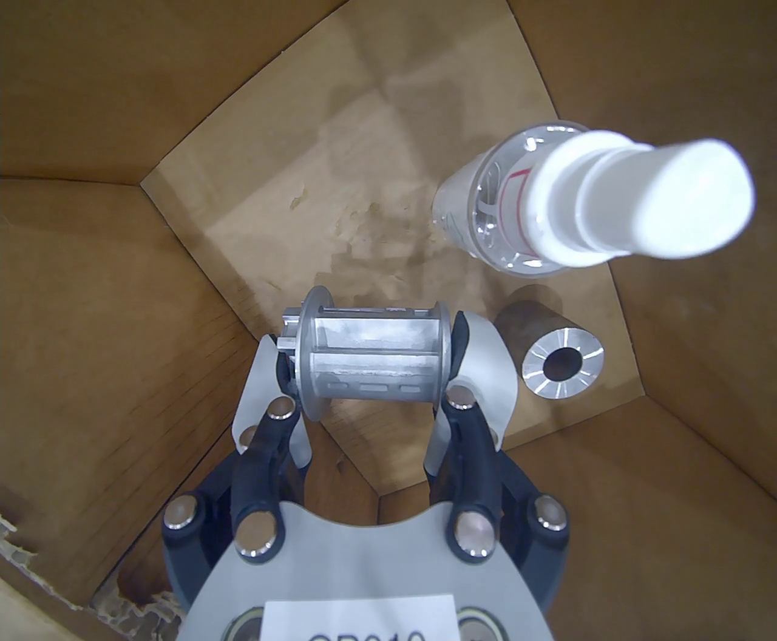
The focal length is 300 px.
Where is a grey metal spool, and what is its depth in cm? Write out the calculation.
Location: (377, 339)
Edges: (293, 356), (449, 336)
Size in pixels = √((449 - 293)² + (356 - 336)²) = 157 px
Physical size ≈ 5.3 cm
Distance = focal length × physical size / size in pixels = 300 × 5.3 / 157 = 10.1 cm
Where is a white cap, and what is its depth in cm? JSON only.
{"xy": [546, 200], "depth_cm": 6.1}
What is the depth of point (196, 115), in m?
0.14
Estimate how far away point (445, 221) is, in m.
0.14
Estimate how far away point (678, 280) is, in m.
0.12
